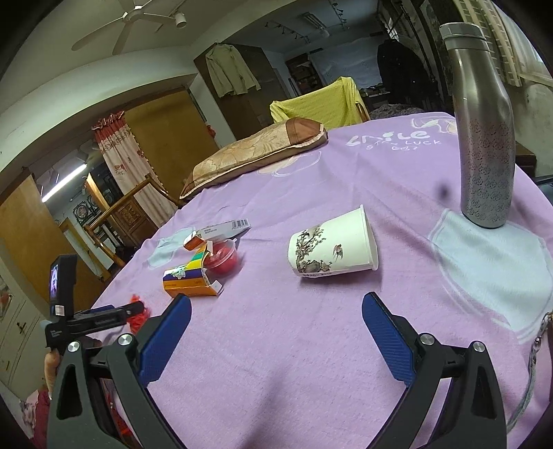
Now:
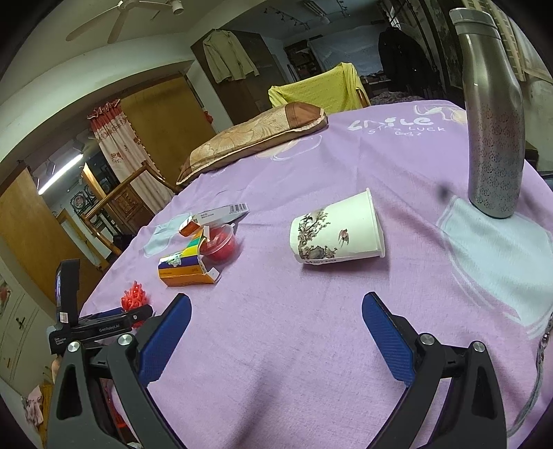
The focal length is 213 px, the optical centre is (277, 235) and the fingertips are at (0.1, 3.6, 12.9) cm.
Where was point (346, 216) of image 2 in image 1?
[340, 232]
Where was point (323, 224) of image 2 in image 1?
[319, 240]
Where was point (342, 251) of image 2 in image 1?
[337, 265]
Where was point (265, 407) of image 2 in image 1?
[263, 410]
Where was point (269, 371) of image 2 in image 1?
[267, 377]
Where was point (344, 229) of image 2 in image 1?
[338, 244]
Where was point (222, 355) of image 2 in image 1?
[222, 362]
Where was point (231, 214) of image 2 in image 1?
[233, 229]
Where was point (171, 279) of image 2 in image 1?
[176, 291]
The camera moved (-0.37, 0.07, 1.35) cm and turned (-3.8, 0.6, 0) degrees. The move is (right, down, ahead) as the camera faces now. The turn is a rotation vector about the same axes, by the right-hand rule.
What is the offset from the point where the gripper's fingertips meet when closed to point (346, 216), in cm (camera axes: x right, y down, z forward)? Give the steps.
Same point in image 1: (340, 232)
Lens distortion: small
With the camera's turn undone = (340, 232) rotated by (3.8, -0.6, 0) degrees = (338, 218)
Disparity in x = 338 - 346 = -8 px, too small to triangulate
Depth by eye ≈ 17.4 cm
Right of the camera ≈ 5.8 cm
Down from the camera ≈ -1.6 cm
From the fingertips = (right, down, depth) - fingertips = (5.8, -1.6, 17.4) - (0.1, 3.6, 12.9) = (5.7, -5.2, 4.5) cm
Is that point where the fingertips would close? no
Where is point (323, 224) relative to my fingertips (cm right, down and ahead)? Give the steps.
Same point in image 1: (319, 240)
Lens distortion: small
With the camera's turn undone = (319, 240) rotated by (3.8, -0.6, 0) degrees = (317, 226)
Disparity in x = 317 - 323 = -6 px, too small to triangulate
Depth by eye ≈ 18.7 cm
Right of the camera = (x - centre x) × depth / focal length = (323 - 277) × 18.7 / 213 = 4.0 cm
Down from the camera = (y - centre y) × depth / focal length = (224 - 235) × 18.7 / 213 = -1.0 cm
From the fingertips = (right, down, depth) - fingertips = (4.0, -1.0, 18.7) - (0.1, 3.6, 12.9) = (3.9, -4.6, 5.8) cm
Is that point where the fingertips would close? no
